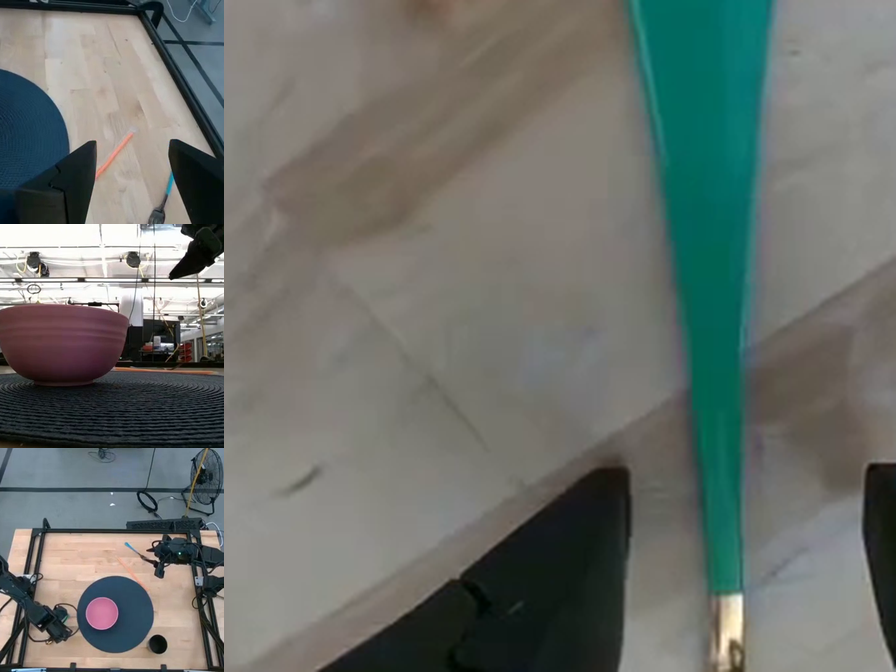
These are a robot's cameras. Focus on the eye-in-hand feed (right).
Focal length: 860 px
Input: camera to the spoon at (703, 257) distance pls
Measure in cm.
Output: 10.0
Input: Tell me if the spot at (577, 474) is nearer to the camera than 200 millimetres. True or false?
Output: true
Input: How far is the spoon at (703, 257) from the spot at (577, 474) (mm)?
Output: 34
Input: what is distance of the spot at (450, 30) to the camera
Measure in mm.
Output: 92
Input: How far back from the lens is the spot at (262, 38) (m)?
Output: 0.094
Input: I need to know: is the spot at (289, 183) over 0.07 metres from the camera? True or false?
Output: true
